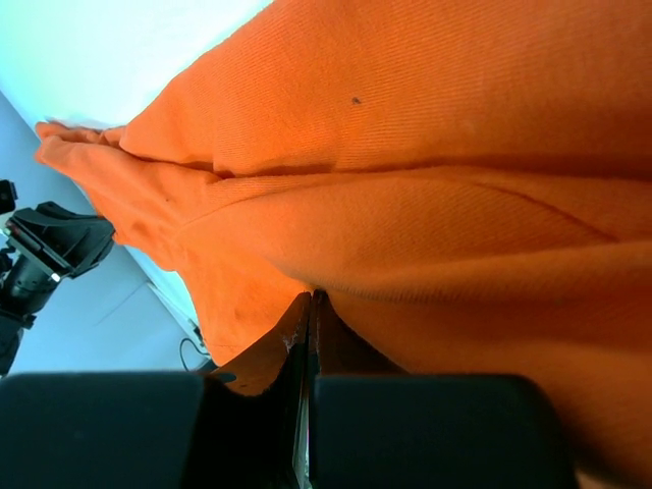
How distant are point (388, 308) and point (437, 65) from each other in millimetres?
60

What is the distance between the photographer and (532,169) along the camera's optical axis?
0.07 meters

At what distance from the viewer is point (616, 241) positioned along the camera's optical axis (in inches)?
2.41

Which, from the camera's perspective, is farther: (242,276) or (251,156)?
(242,276)

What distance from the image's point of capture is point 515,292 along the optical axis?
0.245ft

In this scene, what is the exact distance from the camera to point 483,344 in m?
0.09

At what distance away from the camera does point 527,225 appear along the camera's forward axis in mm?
70

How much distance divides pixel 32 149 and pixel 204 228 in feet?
2.08

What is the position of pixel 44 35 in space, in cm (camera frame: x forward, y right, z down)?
(23.5, -16.7, -12.5)

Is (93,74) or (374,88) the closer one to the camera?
(374,88)

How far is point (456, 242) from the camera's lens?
8.0 centimetres

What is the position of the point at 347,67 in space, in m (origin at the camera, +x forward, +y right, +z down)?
(0.082, 0.004, -0.037)

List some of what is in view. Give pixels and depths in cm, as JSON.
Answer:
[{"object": "orange-red t-shirt", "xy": [408, 153], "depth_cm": 8.4}]

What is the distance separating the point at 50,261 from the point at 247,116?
484mm

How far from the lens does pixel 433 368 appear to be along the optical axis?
99 millimetres

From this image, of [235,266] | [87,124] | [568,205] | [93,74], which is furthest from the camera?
[87,124]

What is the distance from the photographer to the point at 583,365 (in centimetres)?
6.9

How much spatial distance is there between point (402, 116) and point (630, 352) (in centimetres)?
5.6
